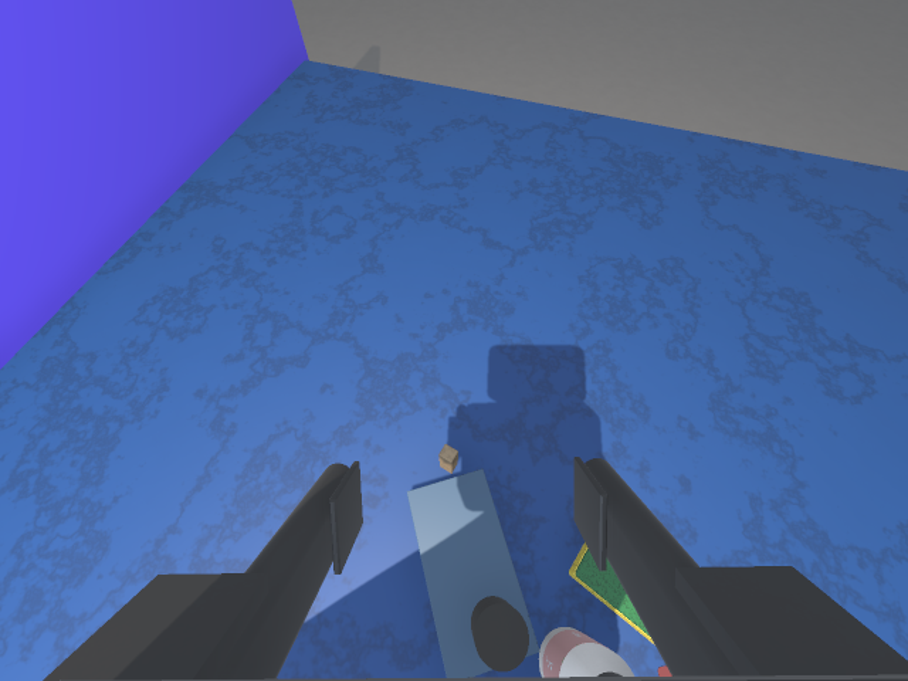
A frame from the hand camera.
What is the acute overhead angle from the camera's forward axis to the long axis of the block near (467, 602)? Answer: Roughly 16°.
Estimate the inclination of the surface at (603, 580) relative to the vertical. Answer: Roughly 90°.
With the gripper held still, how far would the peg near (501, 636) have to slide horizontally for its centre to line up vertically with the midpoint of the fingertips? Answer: Roughly 2.7in.
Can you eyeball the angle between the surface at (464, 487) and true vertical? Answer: Roughly 90°.
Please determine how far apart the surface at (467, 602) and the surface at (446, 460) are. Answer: Roughly 4.2in.
